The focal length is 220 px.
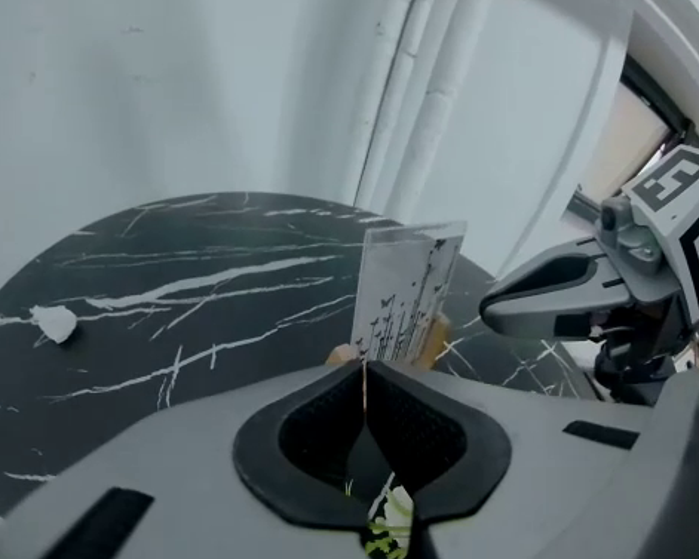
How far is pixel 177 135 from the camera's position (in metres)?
0.322

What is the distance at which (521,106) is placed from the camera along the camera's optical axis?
19.34 inches

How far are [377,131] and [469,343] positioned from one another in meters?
0.547

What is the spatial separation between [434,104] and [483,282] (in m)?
0.444

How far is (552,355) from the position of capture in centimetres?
25.0

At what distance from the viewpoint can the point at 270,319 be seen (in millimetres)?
216

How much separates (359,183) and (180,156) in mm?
464

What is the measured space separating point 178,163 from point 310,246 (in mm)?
352

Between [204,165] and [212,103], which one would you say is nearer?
[212,103]

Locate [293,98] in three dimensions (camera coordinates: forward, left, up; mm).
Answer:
(597, 195, 599)

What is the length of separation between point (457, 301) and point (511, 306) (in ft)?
0.596

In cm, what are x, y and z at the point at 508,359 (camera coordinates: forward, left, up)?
(23.4, -19.1, -10.2)

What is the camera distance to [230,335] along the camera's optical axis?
192 mm

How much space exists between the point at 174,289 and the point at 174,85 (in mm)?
377

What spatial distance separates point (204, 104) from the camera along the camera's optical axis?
0.332 m

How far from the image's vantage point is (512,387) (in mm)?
205

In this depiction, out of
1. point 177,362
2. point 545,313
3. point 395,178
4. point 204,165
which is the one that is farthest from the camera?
point 395,178

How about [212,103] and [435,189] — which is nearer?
[212,103]

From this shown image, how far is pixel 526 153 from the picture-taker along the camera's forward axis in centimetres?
58.3

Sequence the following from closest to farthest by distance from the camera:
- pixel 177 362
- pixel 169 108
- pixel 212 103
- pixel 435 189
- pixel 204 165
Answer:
pixel 177 362
pixel 169 108
pixel 212 103
pixel 204 165
pixel 435 189

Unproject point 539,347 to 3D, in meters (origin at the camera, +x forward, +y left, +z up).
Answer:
(0.258, -0.267, -0.104)

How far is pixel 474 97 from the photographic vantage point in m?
0.517
